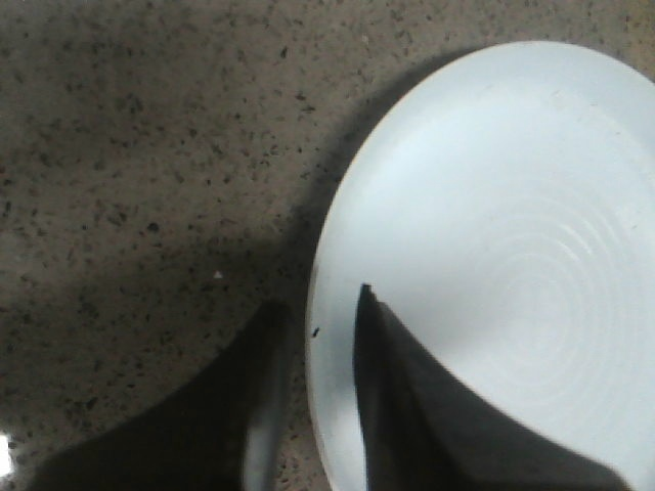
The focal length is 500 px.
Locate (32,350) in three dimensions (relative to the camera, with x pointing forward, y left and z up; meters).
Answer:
(0.123, 0.072, -0.031)

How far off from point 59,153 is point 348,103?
0.083m

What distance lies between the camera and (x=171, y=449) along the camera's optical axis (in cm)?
6.2

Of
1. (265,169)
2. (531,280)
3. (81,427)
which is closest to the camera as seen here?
(81,427)

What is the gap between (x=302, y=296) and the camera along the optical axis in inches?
5.88

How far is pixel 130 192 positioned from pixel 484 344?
0.121 metres

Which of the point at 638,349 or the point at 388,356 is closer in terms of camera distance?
the point at 388,356

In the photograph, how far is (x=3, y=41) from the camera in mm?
125

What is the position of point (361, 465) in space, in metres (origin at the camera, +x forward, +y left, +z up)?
(0.141, -0.009, -0.068)

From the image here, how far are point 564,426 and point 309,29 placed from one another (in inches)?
6.34

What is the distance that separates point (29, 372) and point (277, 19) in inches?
4.60

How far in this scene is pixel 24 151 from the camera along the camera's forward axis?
12.5cm

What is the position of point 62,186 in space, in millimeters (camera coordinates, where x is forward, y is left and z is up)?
(128, 67, 9)

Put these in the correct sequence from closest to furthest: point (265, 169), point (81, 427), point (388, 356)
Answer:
point (388, 356)
point (81, 427)
point (265, 169)

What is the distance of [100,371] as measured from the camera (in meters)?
0.128

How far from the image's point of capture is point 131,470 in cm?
5.7

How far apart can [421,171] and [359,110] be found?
2.7 cm

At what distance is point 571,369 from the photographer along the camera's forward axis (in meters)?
0.182

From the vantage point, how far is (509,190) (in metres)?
0.176

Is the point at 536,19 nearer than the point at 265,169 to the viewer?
No

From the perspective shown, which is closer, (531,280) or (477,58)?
(477,58)

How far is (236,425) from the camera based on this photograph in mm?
69

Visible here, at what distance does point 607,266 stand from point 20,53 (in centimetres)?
20.3
